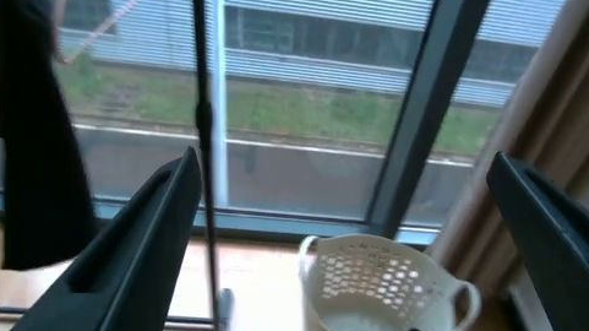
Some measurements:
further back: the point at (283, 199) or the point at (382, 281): The point at (283, 199).
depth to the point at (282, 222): 1.5m.
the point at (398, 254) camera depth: 1.2m.
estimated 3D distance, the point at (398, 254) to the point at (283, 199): 0.5m.
